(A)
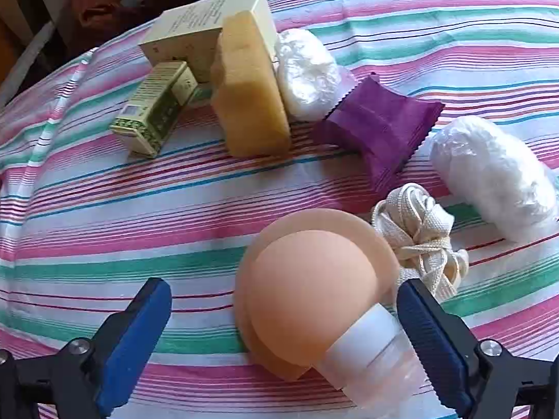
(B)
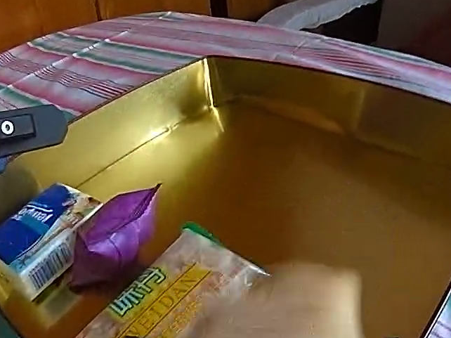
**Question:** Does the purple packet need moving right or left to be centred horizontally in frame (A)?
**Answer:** left

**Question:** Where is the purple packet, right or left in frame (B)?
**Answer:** left

